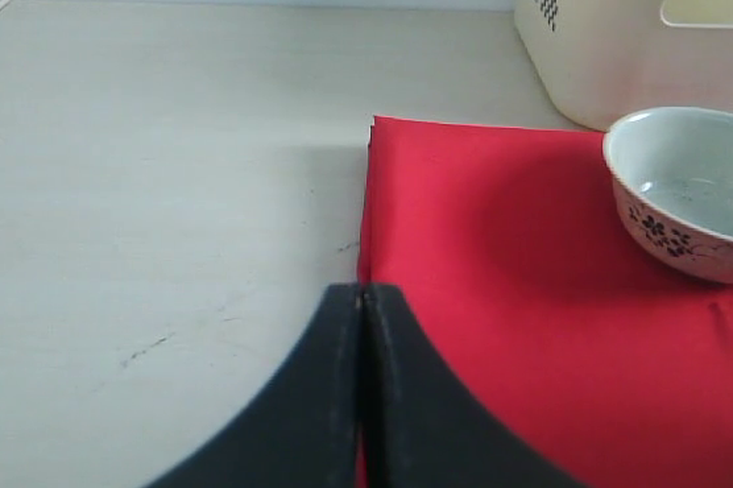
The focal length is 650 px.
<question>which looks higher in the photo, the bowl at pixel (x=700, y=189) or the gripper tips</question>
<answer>the bowl at pixel (x=700, y=189)</answer>
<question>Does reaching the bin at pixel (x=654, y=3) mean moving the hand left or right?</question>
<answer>right</answer>
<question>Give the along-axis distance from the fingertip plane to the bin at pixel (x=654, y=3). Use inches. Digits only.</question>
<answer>12.4</answer>
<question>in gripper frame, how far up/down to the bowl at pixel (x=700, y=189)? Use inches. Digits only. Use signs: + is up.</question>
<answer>-3.0</answer>
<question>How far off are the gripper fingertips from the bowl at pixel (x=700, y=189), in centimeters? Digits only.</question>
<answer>32.2</answer>
